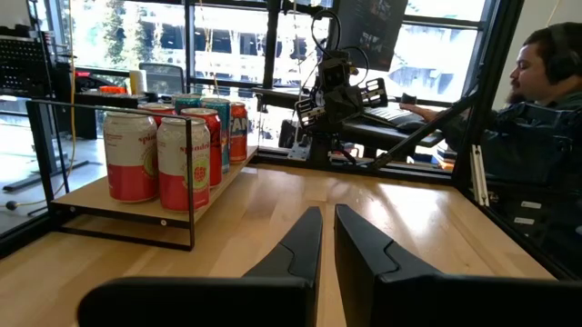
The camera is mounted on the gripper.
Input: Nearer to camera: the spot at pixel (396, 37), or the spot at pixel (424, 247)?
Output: The spot at pixel (424, 247)
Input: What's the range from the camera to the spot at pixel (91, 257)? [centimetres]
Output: 36.1 cm
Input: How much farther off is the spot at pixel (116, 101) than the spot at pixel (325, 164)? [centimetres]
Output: 101.7 cm
